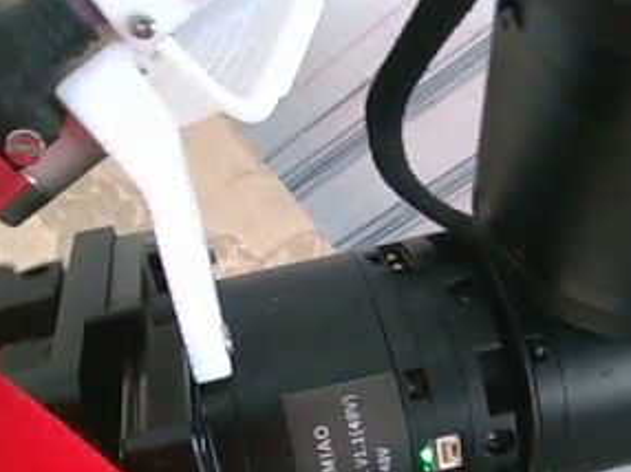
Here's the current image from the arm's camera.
Which is nearer to us in this shot, point (378, 331) or point (144, 168)? Tell me briefly.
=> For point (378, 331) versus point (144, 168), closer to the camera is point (144, 168).
What's the depth of point (137, 384) in this frame? Measure in mm. Tell me briefly.
=> The depth of point (137, 384) is 137 millimetres.
Tell me how far it is between point (248, 5) and point (378, 331). Measure in mm. Tell me briefly.
=> A straight line from point (248, 5) to point (378, 331) would be 521 millimetres long.
Estimate depth: point (248, 5). Measure in mm. Tell me briefly.
=> The z-distance from the camera to point (248, 5) is 638 millimetres.
What depth would a depth sensor at the camera report for point (369, 51)? Measure in mm. Tell me briefly.
=> From the viewpoint of this photo, point (369, 51) is 682 millimetres away.
Estimate depth: point (71, 129). Measure in mm. Tell me briefly.
=> In camera coordinates, point (71, 129) has a depth of 128 millimetres.
